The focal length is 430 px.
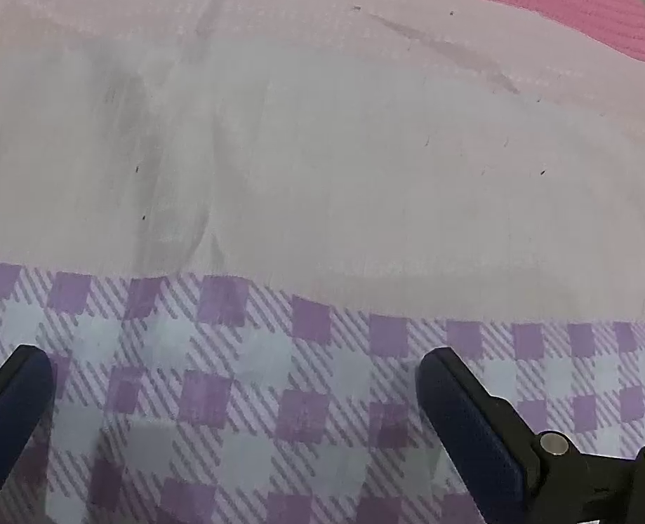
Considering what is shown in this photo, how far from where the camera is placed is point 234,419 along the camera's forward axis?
9.8 centimetres

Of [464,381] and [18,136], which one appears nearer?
[464,381]

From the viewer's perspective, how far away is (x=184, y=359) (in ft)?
0.327

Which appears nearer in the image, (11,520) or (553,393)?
(11,520)

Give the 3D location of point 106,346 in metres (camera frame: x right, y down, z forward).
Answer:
(-0.058, 0.025, 0.107)

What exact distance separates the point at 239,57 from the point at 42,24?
11.9cm

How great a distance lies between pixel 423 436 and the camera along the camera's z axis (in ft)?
0.369

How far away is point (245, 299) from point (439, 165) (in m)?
0.095

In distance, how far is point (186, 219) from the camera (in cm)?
12.4

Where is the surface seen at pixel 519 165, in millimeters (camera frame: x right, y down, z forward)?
(87, -39, 170)

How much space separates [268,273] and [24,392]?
75 millimetres

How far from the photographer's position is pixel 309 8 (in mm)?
201

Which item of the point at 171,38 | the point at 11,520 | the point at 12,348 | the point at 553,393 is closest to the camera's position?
the point at 11,520

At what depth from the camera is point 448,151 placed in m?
0.165

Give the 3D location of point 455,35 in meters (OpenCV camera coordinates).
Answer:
(0.081, -0.124, 0.214)

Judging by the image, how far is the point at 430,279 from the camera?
137 mm

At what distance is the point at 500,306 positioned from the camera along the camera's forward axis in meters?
0.137

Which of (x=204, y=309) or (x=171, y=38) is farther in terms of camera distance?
(x=171, y=38)

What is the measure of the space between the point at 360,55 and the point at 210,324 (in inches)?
5.73

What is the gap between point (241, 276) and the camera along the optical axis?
11.6 cm

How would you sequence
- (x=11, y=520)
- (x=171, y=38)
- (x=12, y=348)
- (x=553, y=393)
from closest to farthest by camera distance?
(x=11, y=520), (x=12, y=348), (x=553, y=393), (x=171, y=38)

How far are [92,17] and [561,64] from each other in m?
0.284

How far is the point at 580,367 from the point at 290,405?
0.104m
